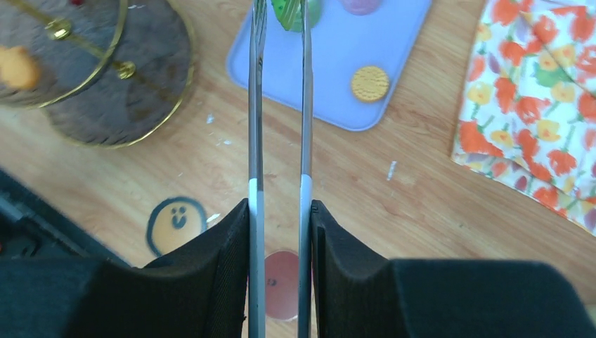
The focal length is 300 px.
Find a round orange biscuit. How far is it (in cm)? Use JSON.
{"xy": [369, 79], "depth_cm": 38.7}
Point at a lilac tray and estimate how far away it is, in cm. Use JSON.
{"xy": [369, 40], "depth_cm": 40.2}
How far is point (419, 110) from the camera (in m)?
0.390
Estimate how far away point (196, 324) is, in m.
0.061
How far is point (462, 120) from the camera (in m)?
0.358
